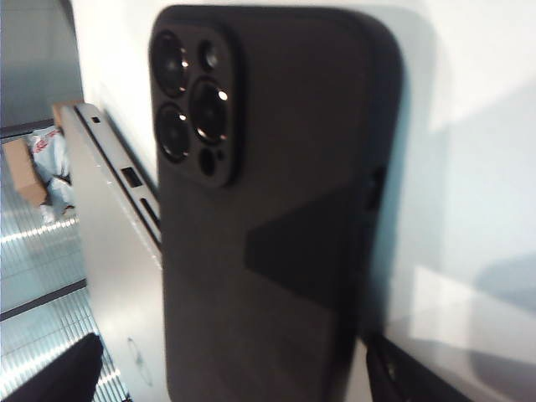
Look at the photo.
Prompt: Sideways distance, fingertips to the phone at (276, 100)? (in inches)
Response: Right by 0.4 inches

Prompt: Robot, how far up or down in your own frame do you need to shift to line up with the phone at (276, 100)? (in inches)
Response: Up by 2.2 inches

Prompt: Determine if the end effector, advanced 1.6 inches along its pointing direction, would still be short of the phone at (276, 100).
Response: No

